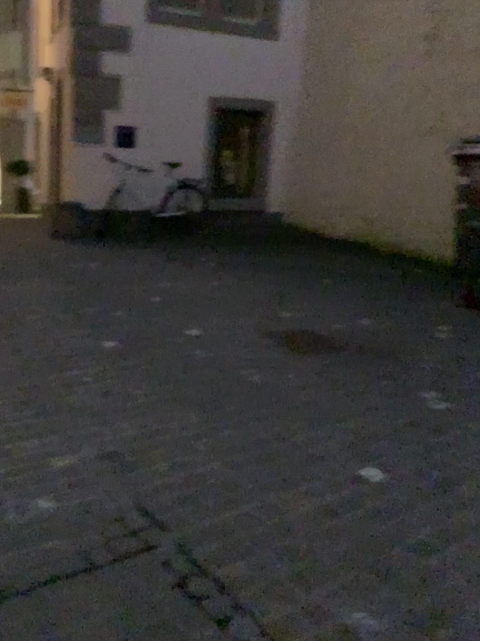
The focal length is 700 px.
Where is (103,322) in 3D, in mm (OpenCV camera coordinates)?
(-949, 19, 4836)

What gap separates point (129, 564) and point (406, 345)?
267 centimetres

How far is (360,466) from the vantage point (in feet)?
9.57

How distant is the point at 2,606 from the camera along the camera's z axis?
2.00 meters

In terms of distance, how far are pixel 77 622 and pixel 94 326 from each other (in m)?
2.95

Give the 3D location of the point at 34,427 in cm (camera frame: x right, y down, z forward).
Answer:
(-93, 48, 317)

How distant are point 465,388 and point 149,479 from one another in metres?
1.83

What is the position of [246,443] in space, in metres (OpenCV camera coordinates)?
(0.03, 0.54, 3.10)

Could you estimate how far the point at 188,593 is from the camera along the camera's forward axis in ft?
7.02

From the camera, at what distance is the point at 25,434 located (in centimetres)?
310

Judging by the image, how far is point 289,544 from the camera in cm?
240

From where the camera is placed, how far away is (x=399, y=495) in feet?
8.87

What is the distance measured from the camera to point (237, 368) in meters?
4.01

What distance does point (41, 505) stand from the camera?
2543 mm

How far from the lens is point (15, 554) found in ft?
7.34

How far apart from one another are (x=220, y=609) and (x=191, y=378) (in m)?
1.85

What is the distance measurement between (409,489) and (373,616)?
749 mm
